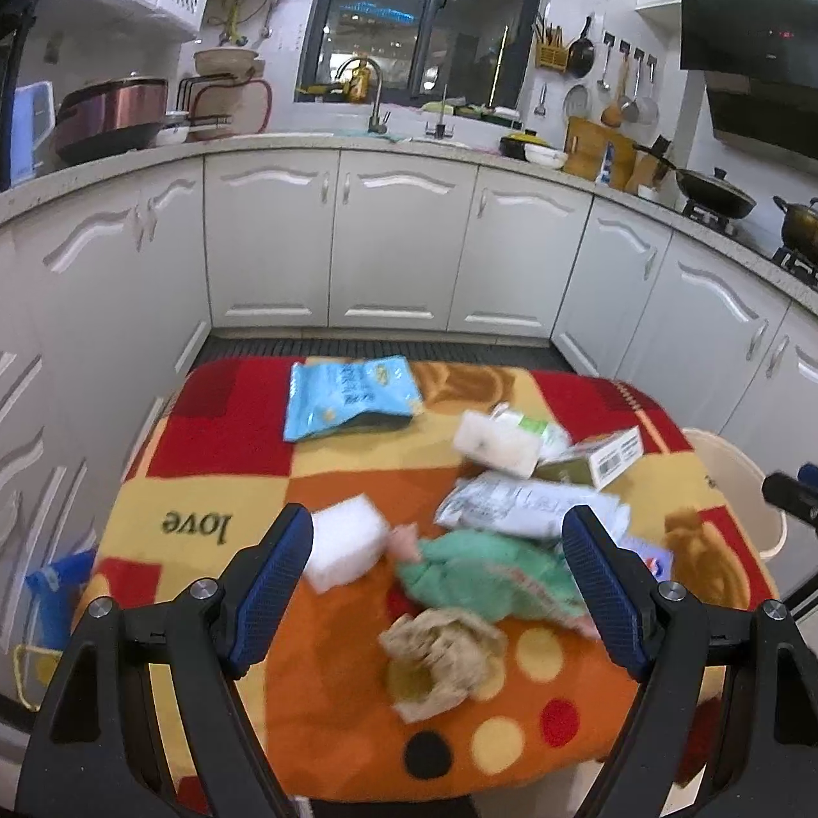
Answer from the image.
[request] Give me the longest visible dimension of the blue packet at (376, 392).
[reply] 11.7 centimeters.
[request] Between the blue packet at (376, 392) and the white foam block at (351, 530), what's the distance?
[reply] 14.2 centimeters.
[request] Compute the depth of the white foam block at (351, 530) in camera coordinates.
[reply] 22.7 centimeters.
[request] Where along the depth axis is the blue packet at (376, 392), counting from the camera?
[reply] 33.8 centimeters.
